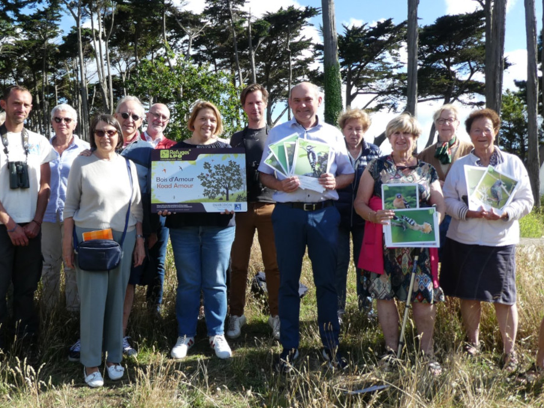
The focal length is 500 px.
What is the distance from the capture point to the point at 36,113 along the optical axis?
4748 centimetres

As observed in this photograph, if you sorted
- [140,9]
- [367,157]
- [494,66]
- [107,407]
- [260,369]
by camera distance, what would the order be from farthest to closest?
[140,9], [494,66], [367,157], [260,369], [107,407]

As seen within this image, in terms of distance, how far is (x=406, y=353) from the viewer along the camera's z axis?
14.4ft

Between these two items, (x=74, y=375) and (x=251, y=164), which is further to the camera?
(x=251, y=164)

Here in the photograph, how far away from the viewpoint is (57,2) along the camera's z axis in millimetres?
32503

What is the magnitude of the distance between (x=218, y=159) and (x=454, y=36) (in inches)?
1103

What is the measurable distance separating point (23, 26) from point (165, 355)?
37.1 m

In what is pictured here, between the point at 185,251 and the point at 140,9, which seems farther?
the point at 140,9

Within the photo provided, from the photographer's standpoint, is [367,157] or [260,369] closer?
[260,369]

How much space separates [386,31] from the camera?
31.7 m

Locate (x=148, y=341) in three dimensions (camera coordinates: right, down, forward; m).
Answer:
(-1.21, 1.34, 4.79)

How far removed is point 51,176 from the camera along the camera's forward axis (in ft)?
16.4

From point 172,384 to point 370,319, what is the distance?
2300 mm

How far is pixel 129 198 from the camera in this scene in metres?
4.06

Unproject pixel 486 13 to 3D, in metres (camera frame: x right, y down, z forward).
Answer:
(8.12, -7.25, 19.86)

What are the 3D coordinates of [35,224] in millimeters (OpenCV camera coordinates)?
(-2038, 178, 4140)

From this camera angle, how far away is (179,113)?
23305 millimetres

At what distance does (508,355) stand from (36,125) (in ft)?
169

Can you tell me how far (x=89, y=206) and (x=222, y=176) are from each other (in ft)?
3.97

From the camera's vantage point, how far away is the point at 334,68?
16.2 metres

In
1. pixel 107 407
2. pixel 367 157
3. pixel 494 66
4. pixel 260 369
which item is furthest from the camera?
pixel 494 66

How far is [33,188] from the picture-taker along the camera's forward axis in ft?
13.8

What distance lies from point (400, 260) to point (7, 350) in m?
3.58
